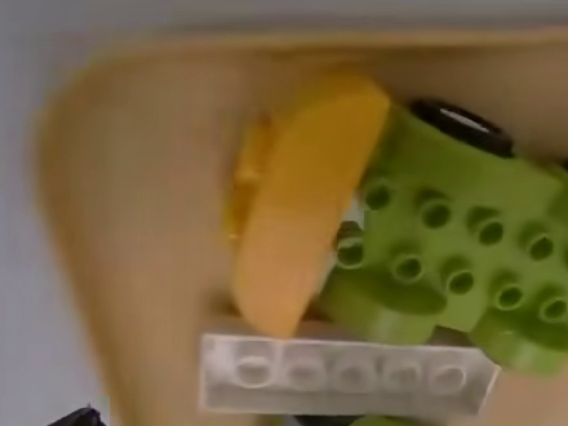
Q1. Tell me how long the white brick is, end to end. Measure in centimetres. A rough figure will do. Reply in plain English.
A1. Maybe 10 centimeters.

